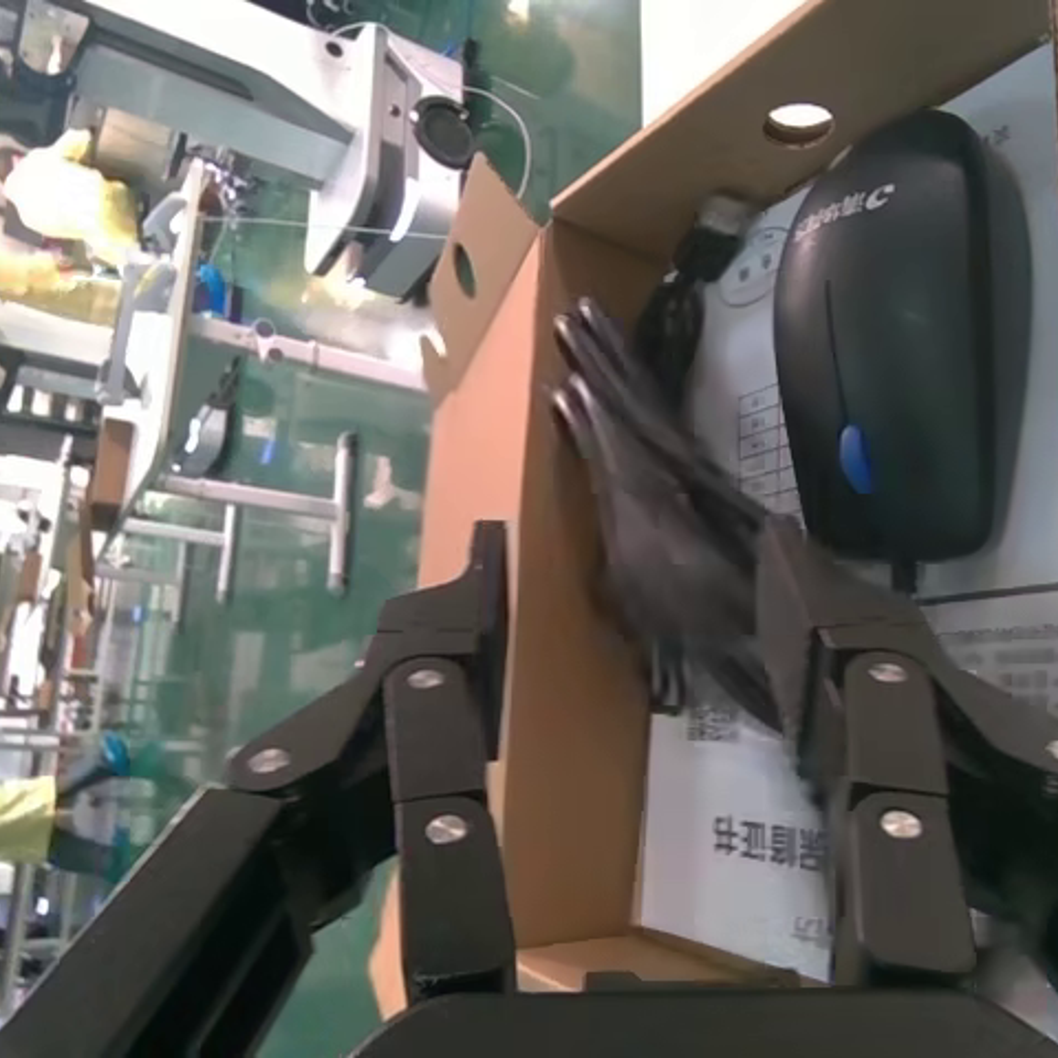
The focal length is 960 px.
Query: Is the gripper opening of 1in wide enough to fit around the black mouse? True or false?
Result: False
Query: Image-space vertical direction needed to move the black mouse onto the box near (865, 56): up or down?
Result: Up
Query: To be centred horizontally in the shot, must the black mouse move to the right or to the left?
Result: Left
